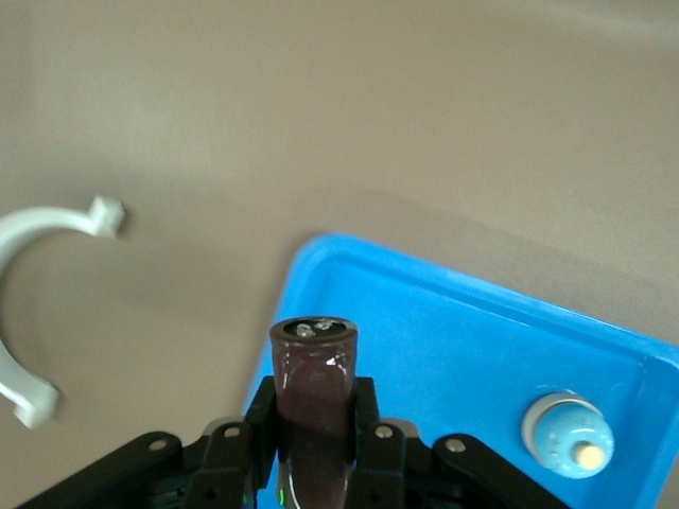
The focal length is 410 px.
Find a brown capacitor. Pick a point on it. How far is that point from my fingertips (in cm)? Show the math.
Where the fingertips would meet: at (317, 414), depth ~ 16.4 cm
Brown capacitor: at (314, 347), depth ~ 12.5 cm
Ahead = object depth - fingertip depth = 12.5 - 16.4 = -3.9 cm
Right of the fingertips ~ 0.2 cm
Down from the fingertips ~ -3.5 cm
Distance = sqrt(ahead**2 + right**2 + down**2) = sqrt((-3.9)**2 + 0.2**2 + (-3.5)**2) = 5.2 cm
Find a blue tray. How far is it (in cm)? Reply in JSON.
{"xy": [460, 350], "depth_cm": 34.4}
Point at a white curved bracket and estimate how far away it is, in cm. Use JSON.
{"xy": [34, 397], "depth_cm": 34.3}
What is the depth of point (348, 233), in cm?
34.1
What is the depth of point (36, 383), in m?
0.35
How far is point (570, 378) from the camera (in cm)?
34.3
